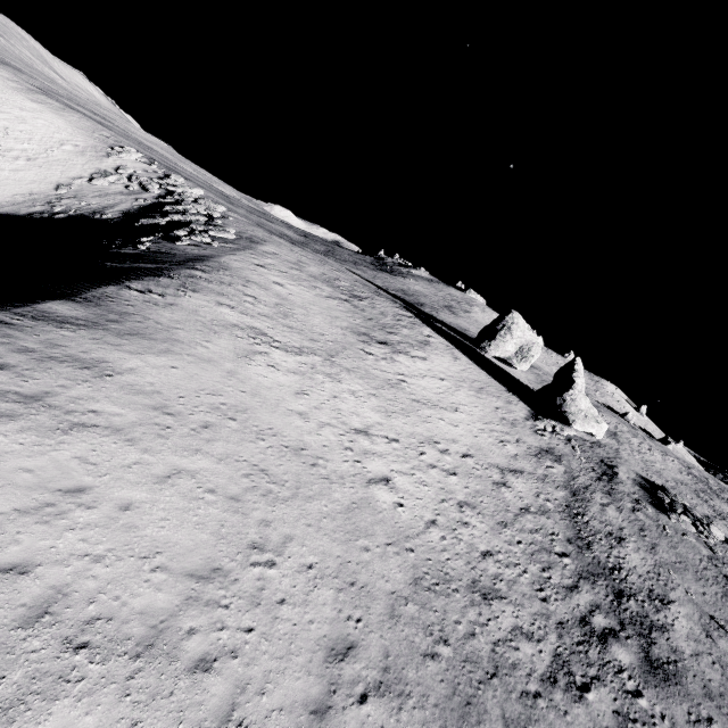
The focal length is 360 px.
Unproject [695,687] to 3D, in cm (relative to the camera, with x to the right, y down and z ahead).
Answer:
(1402, 1368, 1539)

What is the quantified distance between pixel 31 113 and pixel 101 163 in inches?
551

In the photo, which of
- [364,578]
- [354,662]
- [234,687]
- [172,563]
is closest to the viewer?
[234,687]

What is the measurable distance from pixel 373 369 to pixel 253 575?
17.5 meters

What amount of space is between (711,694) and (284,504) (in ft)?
65.1

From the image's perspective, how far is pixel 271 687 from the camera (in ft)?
26.8

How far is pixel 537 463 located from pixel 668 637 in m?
11.0

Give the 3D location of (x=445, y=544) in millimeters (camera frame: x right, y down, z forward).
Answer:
(3572, 7917, 15984)

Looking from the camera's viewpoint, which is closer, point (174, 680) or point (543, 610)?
point (174, 680)

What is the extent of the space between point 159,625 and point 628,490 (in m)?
32.9

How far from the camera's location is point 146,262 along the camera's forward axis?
2323 centimetres

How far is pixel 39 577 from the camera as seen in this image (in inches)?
285

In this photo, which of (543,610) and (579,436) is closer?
(543,610)

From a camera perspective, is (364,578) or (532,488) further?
(532,488)

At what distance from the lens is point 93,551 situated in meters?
8.17

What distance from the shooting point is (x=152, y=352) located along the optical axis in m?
14.7

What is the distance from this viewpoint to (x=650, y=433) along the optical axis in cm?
7862

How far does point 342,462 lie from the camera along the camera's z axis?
16578mm

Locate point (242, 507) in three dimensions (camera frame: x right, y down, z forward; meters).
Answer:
(-3.87, 4.59, 11.62)

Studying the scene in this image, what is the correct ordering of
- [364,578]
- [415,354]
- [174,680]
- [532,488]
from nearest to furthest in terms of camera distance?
[174,680]
[364,578]
[532,488]
[415,354]

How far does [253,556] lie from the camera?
10492mm

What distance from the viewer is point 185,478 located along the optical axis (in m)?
11.2

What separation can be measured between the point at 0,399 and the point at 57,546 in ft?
15.1
